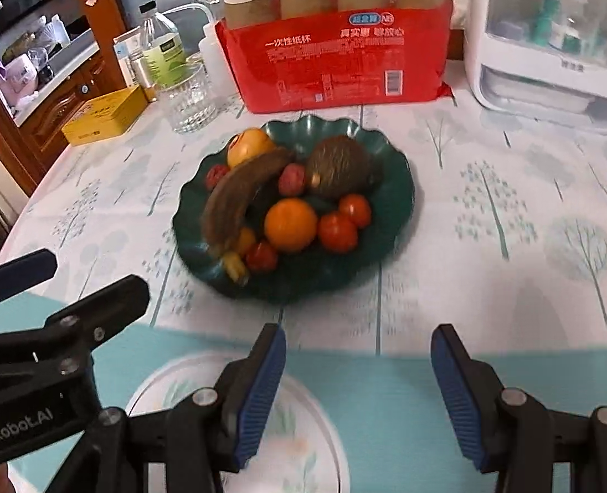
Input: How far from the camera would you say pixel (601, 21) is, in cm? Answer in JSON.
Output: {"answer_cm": 21.3}
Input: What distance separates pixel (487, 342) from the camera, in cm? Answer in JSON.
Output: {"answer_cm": 22.6}
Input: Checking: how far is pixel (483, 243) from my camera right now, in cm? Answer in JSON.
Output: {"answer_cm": 27.5}
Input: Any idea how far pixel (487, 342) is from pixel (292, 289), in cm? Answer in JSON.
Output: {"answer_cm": 16.1}
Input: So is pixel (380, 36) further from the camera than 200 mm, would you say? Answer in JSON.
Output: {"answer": true}
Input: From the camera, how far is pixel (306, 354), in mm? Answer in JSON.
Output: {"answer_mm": 254}
